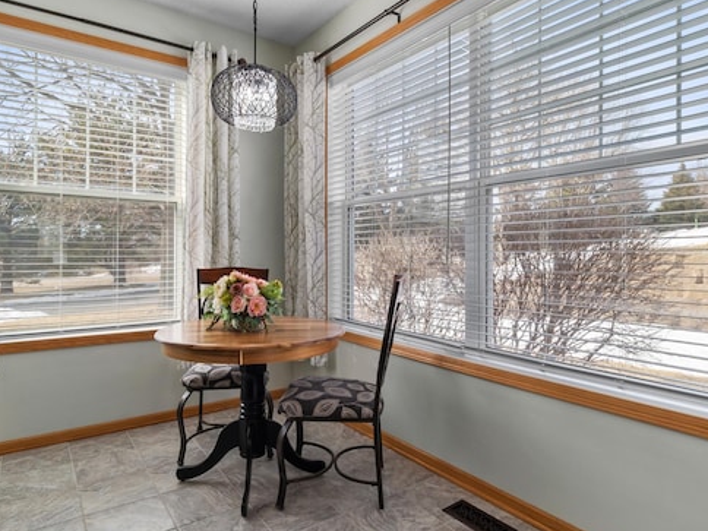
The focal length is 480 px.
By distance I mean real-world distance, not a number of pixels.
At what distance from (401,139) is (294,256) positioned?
124cm

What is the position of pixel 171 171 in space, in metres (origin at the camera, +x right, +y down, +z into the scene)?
(-1.26, -0.64, 3.27)

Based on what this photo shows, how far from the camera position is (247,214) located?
11.7ft

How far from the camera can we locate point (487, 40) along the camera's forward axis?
2.27 m

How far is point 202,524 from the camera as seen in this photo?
1.98 meters

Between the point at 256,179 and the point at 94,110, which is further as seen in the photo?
the point at 256,179

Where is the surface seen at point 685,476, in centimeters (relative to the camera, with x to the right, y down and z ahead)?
(109, 69, 158)

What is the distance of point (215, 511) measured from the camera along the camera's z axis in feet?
6.83

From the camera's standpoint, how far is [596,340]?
189 cm

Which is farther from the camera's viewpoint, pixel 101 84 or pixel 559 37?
pixel 101 84

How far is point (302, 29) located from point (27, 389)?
300 cm

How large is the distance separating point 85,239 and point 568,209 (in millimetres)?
2738

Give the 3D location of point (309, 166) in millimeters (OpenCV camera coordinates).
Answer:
(-317, -699, 3352)

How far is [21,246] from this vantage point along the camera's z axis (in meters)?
2.76

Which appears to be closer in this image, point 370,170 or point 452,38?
point 452,38

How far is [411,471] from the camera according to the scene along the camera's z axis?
250 cm

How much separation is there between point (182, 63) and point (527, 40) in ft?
7.45

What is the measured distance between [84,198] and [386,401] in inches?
88.5

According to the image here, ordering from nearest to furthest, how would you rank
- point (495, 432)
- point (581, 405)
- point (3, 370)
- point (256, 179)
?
point (581, 405) < point (495, 432) < point (3, 370) < point (256, 179)

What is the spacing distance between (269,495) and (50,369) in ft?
5.25

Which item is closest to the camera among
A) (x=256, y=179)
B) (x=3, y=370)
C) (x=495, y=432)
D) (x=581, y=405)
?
(x=581, y=405)

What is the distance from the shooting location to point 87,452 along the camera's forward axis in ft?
8.78

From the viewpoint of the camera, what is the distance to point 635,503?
1695mm
